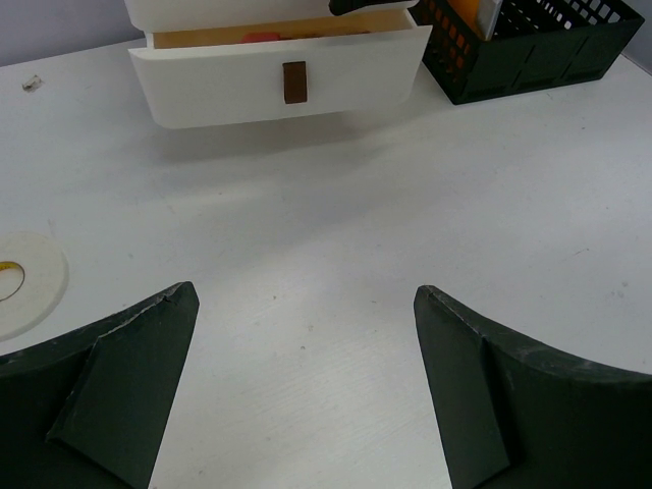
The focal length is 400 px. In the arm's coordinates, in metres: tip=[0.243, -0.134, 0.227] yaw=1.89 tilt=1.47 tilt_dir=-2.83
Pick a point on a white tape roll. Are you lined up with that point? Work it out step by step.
White tape roll: pixel (25, 280)
Going straight down, the gripper lands at: (292, 411)
Gap right in the picture: about -0.251 m
Gap up in the picture: about 0.107 m
Picture right, in the arm's axes = (cos(yaw), sin(yaw)) = (cos(1.89), sin(1.89)) = (-0.314, 0.949)
Picture up, in the arm's axes = (-sin(yaw), cos(yaw)) = (-0.949, -0.314)
Move = gap right * picture right + gap up * picture up = -0.251 * (-0.314, 0.949) + 0.107 * (-0.949, -0.314) = (-0.023, -0.272) m
Goal = tip + move = (0.243, -0.134) + (-0.023, -0.272) = (0.220, -0.406) m
Distance to move = sqrt((-0.023)^2 + (-0.272)^2) = 0.273 m
Lined up (within 0.02 m)? 0.273 >= 0.02, so no
